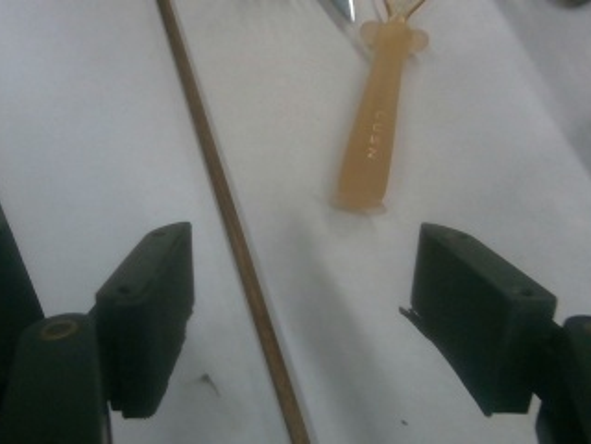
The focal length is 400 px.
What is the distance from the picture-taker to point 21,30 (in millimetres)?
162

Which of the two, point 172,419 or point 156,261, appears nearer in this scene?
point 156,261

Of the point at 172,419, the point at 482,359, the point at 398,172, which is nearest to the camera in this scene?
the point at 482,359

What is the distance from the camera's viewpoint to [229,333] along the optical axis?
14.9 cm

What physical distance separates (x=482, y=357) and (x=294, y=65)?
13.5 centimetres

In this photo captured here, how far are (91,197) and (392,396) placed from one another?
138mm

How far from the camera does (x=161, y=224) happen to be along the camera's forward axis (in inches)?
6.03

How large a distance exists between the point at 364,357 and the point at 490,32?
0.147 m

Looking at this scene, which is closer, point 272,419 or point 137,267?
point 137,267

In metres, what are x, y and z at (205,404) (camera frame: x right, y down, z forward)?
(-0.033, 0.067, 0.144)

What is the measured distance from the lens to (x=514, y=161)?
0.554 feet

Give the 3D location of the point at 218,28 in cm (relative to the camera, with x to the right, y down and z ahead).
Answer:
(-3.3, -8.2, 16.9)

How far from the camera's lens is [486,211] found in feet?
0.539

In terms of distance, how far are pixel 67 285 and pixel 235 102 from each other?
9.8 cm

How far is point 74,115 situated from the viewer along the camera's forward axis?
157 millimetres

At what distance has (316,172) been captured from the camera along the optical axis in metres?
0.162

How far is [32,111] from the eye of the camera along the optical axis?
15.6cm
